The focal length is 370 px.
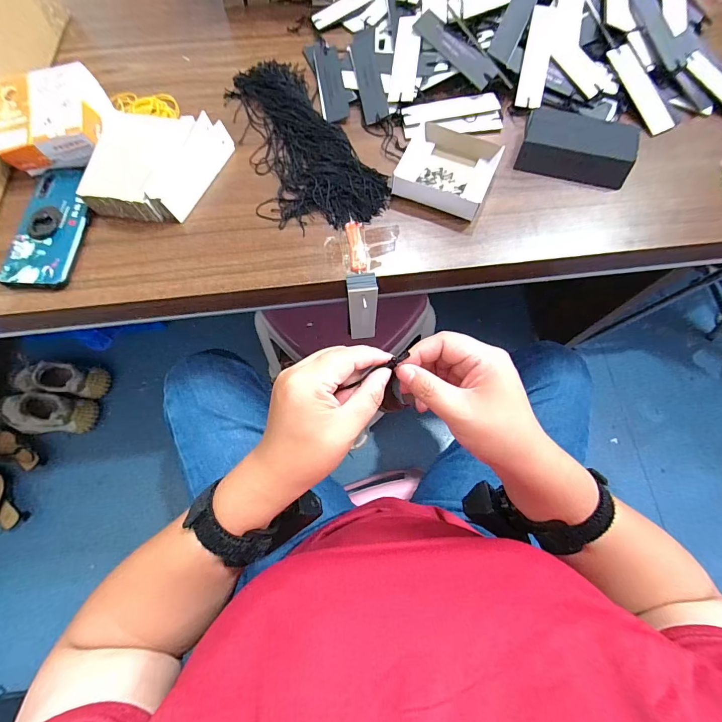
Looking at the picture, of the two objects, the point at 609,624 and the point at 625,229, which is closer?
the point at 609,624

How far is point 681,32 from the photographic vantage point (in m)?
0.485

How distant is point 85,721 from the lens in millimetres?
190

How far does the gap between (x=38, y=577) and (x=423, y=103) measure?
1.425m

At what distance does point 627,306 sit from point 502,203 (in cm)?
57.1

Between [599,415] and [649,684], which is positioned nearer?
[649,684]

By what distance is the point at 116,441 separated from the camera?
1108 mm

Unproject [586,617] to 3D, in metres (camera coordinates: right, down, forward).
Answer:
(0.123, 0.140, 0.201)

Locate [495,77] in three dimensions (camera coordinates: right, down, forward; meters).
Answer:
(0.173, -0.363, 0.471)

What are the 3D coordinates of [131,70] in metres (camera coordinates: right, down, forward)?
(-0.327, -0.414, 0.524)

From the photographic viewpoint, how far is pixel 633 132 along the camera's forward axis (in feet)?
1.434

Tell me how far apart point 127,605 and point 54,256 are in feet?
1.206

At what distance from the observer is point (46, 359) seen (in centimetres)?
104.6

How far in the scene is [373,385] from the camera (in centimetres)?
26.3

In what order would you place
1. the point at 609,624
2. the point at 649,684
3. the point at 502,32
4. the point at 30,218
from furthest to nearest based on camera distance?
the point at 502,32 > the point at 30,218 > the point at 609,624 > the point at 649,684

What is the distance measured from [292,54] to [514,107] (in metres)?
0.319

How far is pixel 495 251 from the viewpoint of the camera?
42.1cm

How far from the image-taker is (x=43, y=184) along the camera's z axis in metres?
0.439

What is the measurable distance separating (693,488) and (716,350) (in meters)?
0.452

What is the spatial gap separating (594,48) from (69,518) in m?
1.527

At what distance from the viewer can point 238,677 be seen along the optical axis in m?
0.181

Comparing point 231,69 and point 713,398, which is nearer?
point 231,69

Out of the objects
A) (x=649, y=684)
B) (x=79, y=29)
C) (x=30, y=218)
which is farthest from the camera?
(x=79, y=29)
